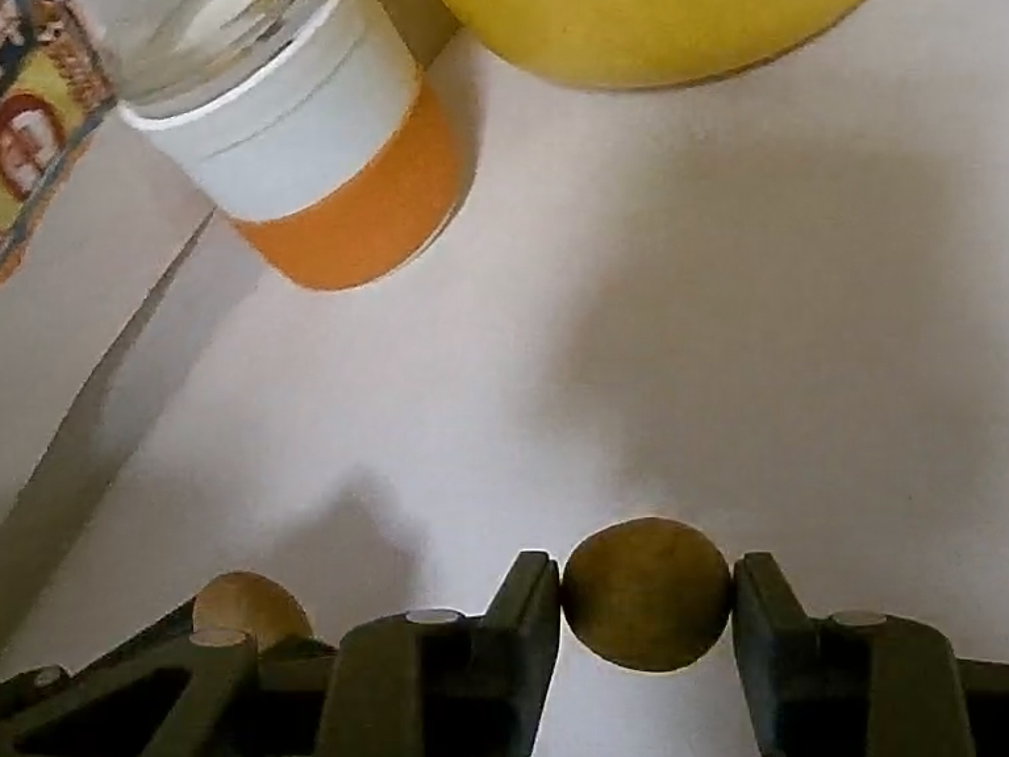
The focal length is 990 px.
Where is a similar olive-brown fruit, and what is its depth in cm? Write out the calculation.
Position in the image: (647, 593)
Edges: (645, 518), (645, 672)
Span in the image = 672 - 518 = 154 px
Real span ≈ 2.3 cm
Depth = focal length × real span / span in the image = 990 × 2.3 / 154 = 14.8 cm
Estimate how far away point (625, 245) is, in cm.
28.8
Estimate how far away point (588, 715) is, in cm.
21.0
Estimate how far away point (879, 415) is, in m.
0.230
